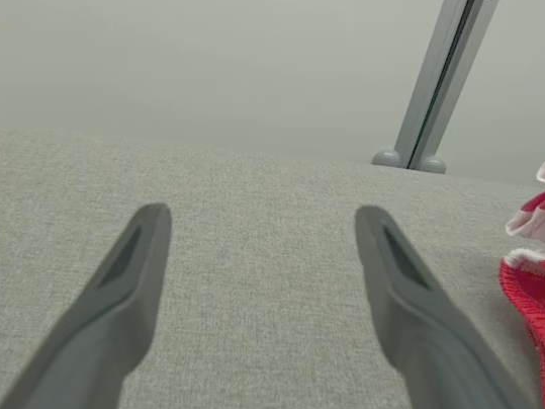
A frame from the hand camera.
Input: How far is point (110, 206) from where the picture was taken, in m? No need to be exact. Answer in JSON.
Output: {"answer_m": 0.31}
Input: How far is point (51, 282) from where the picture was taken, in m? No need to be exact. Answer in JSON.
Output: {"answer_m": 0.25}
Input: How far is point (169, 342) from where the picture was taken, in m? No need to be exact. Answer in JSON.
Output: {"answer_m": 0.23}
Input: How far is point (108, 81) from where the picture was taken, in m? No need to be exact. Answer in JSON.
Output: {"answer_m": 0.67}
Input: How far is point (125, 279) from where the picture was taken, in m? No need to be exact. Answer in JSON.
Output: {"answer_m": 0.08}
Input: How far is point (427, 385) from where the picture was taken, in m? No need to be exact. Answer in JSON.
Output: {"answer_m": 0.07}
